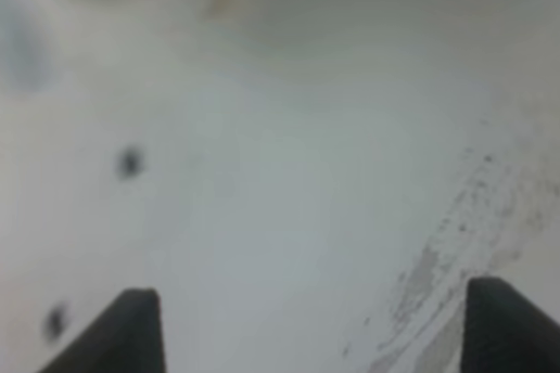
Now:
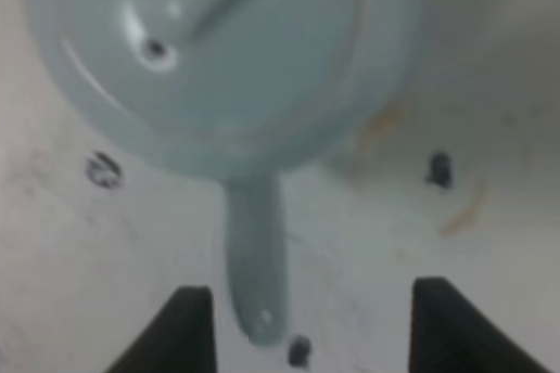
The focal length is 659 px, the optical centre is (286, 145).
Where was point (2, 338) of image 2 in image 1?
out of view
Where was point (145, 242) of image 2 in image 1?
out of view
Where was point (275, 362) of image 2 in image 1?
[121, 185]
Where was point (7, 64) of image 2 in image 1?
out of view
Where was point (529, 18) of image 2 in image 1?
out of view
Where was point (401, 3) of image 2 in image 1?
out of view
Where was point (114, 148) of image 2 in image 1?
out of view
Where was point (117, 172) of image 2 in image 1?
out of view
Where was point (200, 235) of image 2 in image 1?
[2, 87]
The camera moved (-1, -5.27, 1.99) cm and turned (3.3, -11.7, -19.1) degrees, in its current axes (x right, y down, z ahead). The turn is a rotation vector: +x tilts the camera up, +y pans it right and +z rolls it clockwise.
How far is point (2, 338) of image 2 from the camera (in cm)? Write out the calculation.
In image 1: out of view, so can't triangulate
Depth ≈ 20.8 cm
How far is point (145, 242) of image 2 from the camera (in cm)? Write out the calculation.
In image 1: out of view, so can't triangulate
Depth ≈ 19.7 cm
